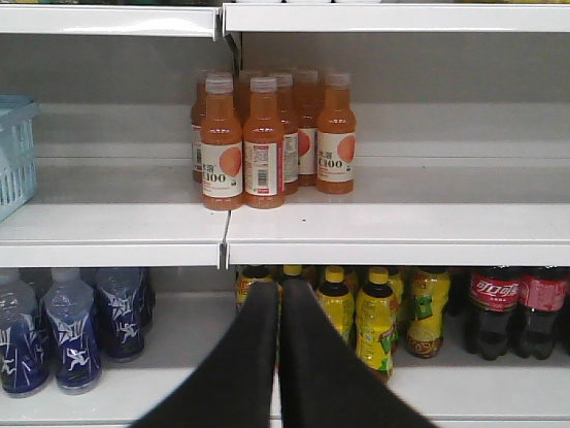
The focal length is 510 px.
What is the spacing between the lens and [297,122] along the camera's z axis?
2.716 feet

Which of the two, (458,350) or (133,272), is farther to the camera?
(458,350)

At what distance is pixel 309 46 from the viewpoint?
927 mm

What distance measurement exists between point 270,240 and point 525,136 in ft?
1.960

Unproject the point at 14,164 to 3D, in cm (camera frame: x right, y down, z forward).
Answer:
(-39.4, -7.3, 74.5)

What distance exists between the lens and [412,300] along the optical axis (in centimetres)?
89.9

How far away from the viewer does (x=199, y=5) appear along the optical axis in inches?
32.43

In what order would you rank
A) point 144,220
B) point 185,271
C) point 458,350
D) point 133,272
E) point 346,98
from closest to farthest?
point 144,220 → point 346,98 → point 133,272 → point 458,350 → point 185,271

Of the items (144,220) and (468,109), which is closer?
(144,220)

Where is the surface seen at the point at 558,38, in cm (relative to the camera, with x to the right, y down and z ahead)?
(48.9, -31.5, 91.3)

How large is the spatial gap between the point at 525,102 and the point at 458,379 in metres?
0.522

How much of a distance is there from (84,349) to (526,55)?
3.023 ft

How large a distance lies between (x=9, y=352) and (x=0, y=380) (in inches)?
3.69

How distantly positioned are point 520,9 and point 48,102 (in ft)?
2.625

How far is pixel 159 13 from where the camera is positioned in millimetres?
560

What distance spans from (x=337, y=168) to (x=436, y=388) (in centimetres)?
39.8

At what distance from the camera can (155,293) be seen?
110.9cm

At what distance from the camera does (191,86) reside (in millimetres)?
949

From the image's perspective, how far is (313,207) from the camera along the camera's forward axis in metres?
0.800

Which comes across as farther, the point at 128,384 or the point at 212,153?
the point at 128,384

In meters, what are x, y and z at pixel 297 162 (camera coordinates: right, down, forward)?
(0.020, -0.086, 0.850)

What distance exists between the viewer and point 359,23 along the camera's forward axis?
57.5 centimetres

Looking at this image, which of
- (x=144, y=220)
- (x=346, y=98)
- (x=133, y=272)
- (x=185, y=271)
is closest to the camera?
(x=144, y=220)
